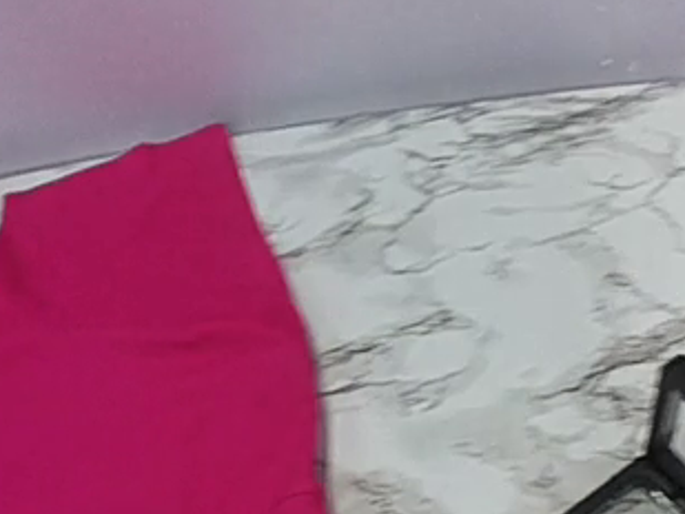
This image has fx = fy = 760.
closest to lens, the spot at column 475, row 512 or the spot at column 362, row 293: the spot at column 475, row 512
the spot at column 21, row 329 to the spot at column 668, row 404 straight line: 35 centimetres
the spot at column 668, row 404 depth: 25 centimetres
